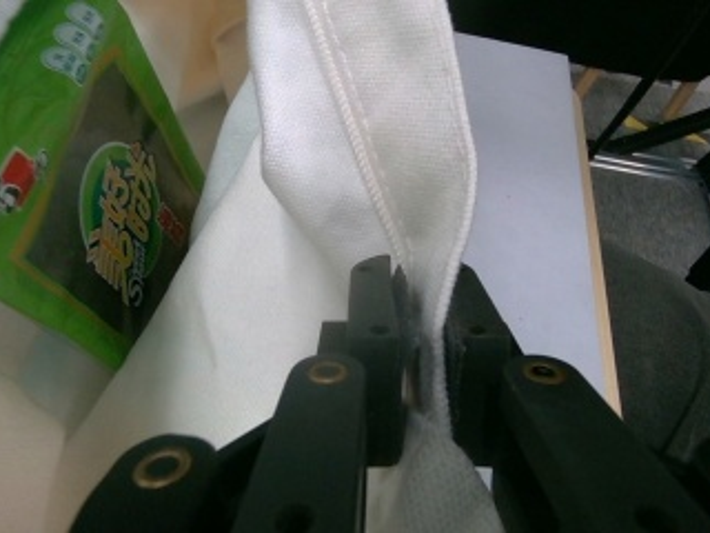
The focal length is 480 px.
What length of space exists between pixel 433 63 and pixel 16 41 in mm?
101

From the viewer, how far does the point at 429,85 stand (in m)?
0.101

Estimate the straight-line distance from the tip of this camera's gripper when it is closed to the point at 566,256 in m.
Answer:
0.210

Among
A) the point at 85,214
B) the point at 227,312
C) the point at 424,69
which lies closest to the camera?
the point at 424,69

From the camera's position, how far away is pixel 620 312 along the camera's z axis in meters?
0.352

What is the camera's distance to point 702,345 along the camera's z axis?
34.8 centimetres

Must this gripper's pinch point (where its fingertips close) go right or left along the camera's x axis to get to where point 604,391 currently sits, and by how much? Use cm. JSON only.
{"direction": "right", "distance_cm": 12.0}

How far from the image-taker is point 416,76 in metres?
0.103

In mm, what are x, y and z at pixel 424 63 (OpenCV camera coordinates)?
(15, -43, 101)

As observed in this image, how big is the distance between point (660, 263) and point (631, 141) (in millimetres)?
350

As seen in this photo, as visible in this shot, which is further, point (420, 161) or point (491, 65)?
point (491, 65)

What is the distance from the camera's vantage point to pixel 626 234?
115.8 cm

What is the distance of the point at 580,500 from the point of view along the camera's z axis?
0.049 meters

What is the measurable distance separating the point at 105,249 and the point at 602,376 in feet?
0.798

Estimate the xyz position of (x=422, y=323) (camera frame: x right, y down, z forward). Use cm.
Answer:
(1.3, 1.1, 9.1)

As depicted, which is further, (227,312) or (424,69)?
(227,312)

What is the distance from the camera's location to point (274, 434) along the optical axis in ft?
0.202

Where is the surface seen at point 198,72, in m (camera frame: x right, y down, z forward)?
(-0.096, -0.119, 0.295)

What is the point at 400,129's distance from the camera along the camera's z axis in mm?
109

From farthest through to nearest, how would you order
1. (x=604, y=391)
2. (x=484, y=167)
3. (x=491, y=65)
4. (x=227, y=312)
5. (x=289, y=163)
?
1. (x=491, y=65)
2. (x=484, y=167)
3. (x=604, y=391)
4. (x=227, y=312)
5. (x=289, y=163)

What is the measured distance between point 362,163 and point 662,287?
348 mm

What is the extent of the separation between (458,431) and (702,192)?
1.506 meters

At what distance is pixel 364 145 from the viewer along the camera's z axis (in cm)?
11.6

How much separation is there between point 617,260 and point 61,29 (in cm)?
38.4

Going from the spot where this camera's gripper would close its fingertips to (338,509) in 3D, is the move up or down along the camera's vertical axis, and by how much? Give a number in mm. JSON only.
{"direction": "down", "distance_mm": 18}

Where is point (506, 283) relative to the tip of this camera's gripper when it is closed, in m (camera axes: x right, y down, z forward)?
(0.075, 0.002, 0.159)

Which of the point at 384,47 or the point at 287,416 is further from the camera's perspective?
the point at 384,47
